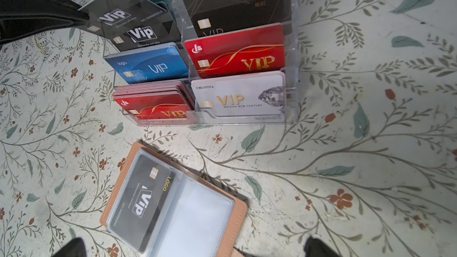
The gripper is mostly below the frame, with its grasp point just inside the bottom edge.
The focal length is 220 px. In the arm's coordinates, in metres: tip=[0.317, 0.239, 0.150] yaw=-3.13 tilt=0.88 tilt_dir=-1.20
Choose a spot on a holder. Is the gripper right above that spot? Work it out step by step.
Holder: pixel (238, 212)
Spot straight below the gripper: (250, 226)
Gap right in the image ≈ -0.010 m
Gap up in the image ≈ 0.012 m
Image right, in the arm's axes = (cos(yaw), sin(yaw)) = (cos(-3.13), sin(-3.13)) = (-1.000, -0.012)
Image up, in the arm's axes = (-sin(yaw), cos(yaw)) = (0.012, -1.000)
Move = gap right × image right + gap up × image up = -0.010 × (-1.000, -0.012) + 0.012 × (0.012, -1.000) = (0.010, -0.012) m
Goal = tip + move = (0.317, 0.239) + (0.010, -0.012) = (0.327, 0.227) m
Length of the move = √(0.010² + (-0.012)²) = 0.016 m
Lined up (within 0.02 m)? 0.016 < 0.02, so yes
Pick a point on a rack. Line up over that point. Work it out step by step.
Rack: pixel (291, 95)
Spot straight below the gripper: (250, 226)
Gap right in the image ≈ 0.053 m
Gap up in the image ≈ 0.116 m
Image right, in the arm's axes = (cos(yaw), sin(yaw)) = (cos(-3.13), sin(-3.13)) = (-1.000, -0.012)
Image up, in the arm's axes = (-sin(yaw), cos(yaw)) = (0.012, -1.000)
Move = gap right × image right + gap up × image up = 0.053 × (-1.000, -0.012) + 0.116 × (0.012, -1.000) = (-0.052, -0.117) m
Goal = tip + move = (0.317, 0.239) + (-0.052, -0.117) = (0.265, 0.122) m
Length of the move = √((-0.052)² + (-0.117)²) = 0.128 m
Already lined up (within 0.02 m)? 0.128 ≥ 0.02, so no
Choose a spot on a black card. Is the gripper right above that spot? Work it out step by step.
Black card: pixel (127, 7)
Spot straight below the gripper: (250, 226)
Gap right in the image ≈ -0.071 m
Gap up in the image ≈ 0.172 m
Image right, in the arm's axes = (cos(yaw), sin(yaw)) = (cos(-3.13), sin(-3.13)) = (-1.000, -0.012)
Image up, in the arm's axes = (-sin(yaw), cos(yaw)) = (0.012, -1.000)
Move = gap right × image right + gap up × image up = -0.071 × (-1.000, -0.012) + 0.172 × (0.012, -1.000) = (0.073, -0.171) m
Goal = tip + move = (0.317, 0.239) + (0.073, -0.171) = (0.390, 0.068) m
Length of the move = √(0.073² + (-0.171)²) = 0.186 m
Lined up (within 0.02 m)? 0.186 ≥ 0.02, so no
